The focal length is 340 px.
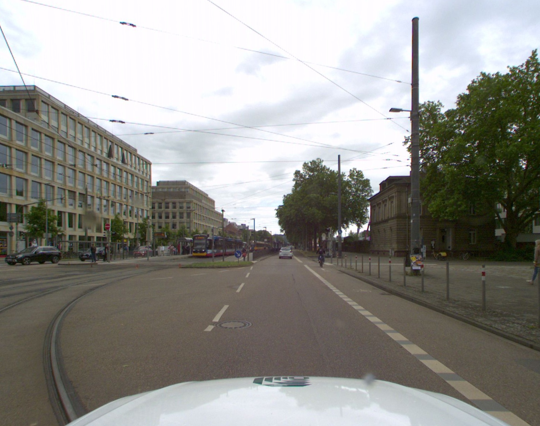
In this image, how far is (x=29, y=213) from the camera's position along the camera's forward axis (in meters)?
41.3

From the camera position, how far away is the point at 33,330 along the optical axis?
20.6 feet

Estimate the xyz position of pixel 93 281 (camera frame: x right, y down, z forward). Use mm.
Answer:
(-8236, 3194, 16002)

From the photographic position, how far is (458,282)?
13.7 meters

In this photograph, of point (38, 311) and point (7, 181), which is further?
point (7, 181)

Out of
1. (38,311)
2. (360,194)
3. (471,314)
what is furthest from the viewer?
(360,194)

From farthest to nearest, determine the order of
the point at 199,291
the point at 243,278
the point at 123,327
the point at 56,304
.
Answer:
the point at 243,278 → the point at 199,291 → the point at 56,304 → the point at 123,327

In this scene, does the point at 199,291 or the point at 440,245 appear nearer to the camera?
the point at 199,291

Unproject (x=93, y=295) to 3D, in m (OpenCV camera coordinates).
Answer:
(-5.90, 2.72, 11.37)

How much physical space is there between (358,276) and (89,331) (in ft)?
47.1

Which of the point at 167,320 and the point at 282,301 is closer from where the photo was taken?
the point at 167,320

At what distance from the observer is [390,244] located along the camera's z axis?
160 ft

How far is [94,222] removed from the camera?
6534 centimetres

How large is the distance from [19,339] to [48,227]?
42.8 meters

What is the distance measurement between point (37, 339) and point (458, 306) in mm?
9212

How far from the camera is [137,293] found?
11567 mm

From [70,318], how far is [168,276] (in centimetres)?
1115

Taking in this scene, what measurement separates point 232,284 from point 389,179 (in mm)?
42627

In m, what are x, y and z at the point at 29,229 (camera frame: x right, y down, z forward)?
(-28.50, 2.07, 41.18)

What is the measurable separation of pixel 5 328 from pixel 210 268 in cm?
1838

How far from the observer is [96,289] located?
1267cm

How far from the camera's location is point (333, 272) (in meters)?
22.1

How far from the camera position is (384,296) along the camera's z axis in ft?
37.3
